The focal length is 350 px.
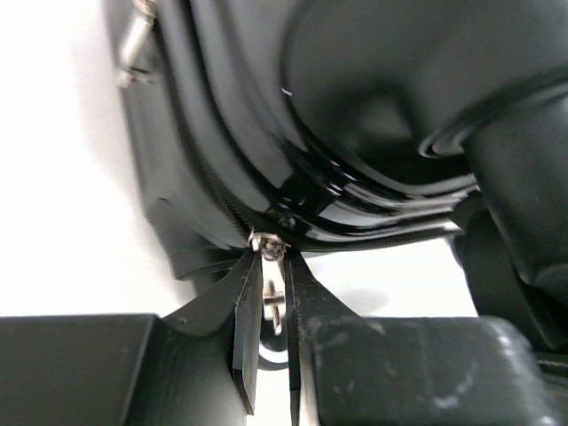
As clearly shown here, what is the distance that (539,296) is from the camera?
0.249 feet

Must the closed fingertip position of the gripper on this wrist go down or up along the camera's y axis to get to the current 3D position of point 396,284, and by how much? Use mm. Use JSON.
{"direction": "down", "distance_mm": 49}

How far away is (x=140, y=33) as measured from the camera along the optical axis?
136 millimetres

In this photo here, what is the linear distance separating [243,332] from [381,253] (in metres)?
0.272

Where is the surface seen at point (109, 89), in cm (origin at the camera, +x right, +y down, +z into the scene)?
(-12.5, -9.1, 24.4)

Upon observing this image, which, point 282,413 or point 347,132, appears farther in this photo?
point 282,413

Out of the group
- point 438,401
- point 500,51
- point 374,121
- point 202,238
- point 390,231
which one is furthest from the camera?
point 202,238

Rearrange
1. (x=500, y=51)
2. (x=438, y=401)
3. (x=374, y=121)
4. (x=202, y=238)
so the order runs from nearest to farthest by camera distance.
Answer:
(x=438, y=401) → (x=500, y=51) → (x=374, y=121) → (x=202, y=238)

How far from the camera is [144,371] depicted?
3.8cm

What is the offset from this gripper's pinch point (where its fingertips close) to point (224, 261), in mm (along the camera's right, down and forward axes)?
(-28, 7, 40)

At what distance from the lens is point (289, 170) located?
4.22 inches

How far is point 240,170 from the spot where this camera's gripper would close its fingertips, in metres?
0.048

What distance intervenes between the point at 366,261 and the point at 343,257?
2.8 cm

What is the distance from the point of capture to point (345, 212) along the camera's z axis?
0.114 metres

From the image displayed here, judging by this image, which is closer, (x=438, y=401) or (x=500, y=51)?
(x=438, y=401)

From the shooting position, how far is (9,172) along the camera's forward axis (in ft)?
0.640

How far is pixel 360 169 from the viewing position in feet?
0.318

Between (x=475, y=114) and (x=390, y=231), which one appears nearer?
(x=475, y=114)

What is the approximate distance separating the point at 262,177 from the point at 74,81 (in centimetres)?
19.5

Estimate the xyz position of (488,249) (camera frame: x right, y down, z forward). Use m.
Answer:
(0.050, 0.008, 0.086)

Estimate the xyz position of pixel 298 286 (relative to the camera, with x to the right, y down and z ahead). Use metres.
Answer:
(0.003, 0.019, 0.099)

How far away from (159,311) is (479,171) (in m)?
0.198

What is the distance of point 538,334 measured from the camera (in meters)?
0.076

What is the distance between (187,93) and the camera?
0.115 meters

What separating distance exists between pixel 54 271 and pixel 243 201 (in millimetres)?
138

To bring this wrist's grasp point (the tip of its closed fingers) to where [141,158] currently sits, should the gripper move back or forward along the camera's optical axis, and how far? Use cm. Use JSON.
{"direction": "forward", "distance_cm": 5.9}
